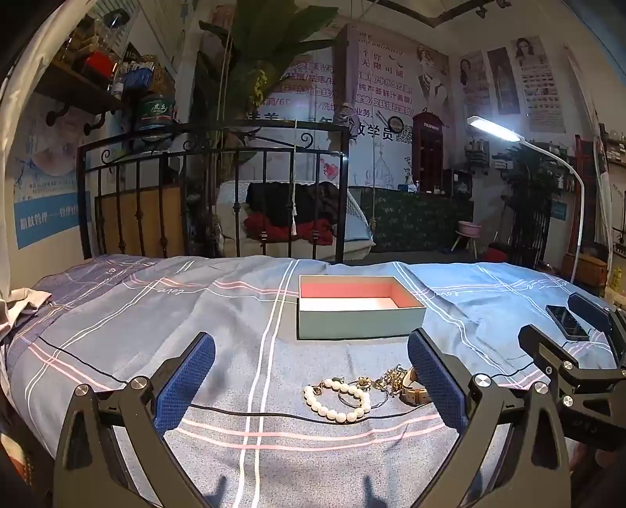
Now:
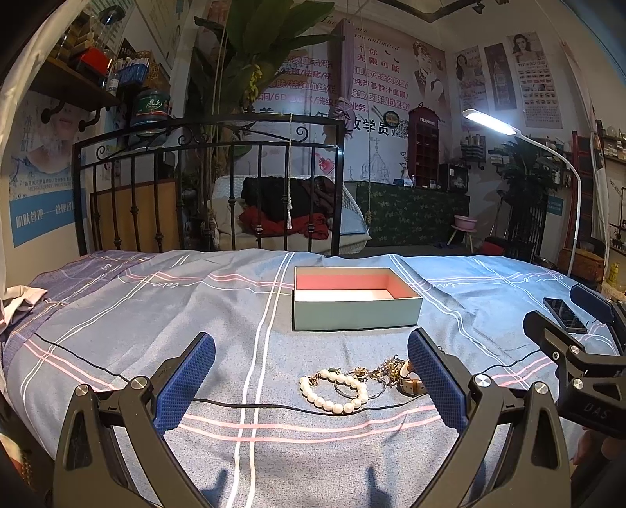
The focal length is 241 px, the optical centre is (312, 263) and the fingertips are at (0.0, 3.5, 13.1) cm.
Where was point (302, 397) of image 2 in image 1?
[306, 406]
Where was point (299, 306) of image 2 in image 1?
[303, 315]
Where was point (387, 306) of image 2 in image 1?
[391, 315]
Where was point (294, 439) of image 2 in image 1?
[298, 447]
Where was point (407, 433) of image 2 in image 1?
[409, 442]
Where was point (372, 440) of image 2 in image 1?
[374, 449]
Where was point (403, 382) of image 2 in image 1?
[405, 391]
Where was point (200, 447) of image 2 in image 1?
[205, 454]
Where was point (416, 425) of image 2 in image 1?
[418, 434]
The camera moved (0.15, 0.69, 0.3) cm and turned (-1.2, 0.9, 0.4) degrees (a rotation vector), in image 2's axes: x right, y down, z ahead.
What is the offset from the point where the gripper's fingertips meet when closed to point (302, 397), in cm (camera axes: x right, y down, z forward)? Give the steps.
Same point in image 1: (306, 406)
Lens distortion: too large to triangulate
Depth by eye ≈ 20.8 cm
Right of the camera ≈ -1.0 cm
Down from the camera ≈ 13.0 cm
From the fingertips = (right, down, depth) − fingertips = (-1.0, 13.0, 20.8) − (0.0, 3.5, 13.1) = (-1.0, 9.5, 7.7) cm
Between the fingers? no
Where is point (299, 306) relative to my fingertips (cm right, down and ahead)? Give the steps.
Same point in image 1: (303, 315)
Lens distortion: small
Corrected for the turn = (303, 315) rotated by (1.2, -0.9, -0.4) degrees = (300, 310)
Disparity in y = 310 − 306 = 4 px, too small to triangulate
Depth by eye ≈ 33.0 cm
Right of the camera = (x − centre x) × depth ÷ focal length = (299 − 312) × 33.0 ÷ 241 = -1.8 cm
Down from the camera = (y − centre y) × depth ÷ focal length = (306 − 263) × 33.0 ÷ 241 = 5.9 cm
From the fingertips = (right, down, depth) − fingertips = (-1.8, 5.9, 33.0) − (0.0, 3.5, 13.1) = (-1.8, 2.4, 19.9) cm
Between the fingers? no
